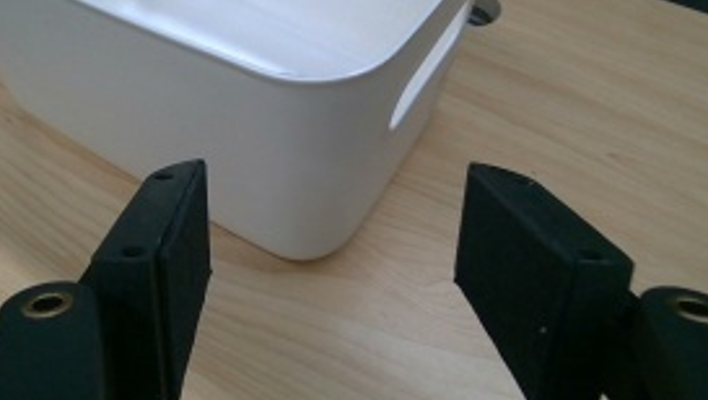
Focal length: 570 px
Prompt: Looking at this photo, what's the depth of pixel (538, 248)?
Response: 8.3cm

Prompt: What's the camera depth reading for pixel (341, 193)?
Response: 25.0cm

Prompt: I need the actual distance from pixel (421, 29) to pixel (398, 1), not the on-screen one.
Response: 15.8cm

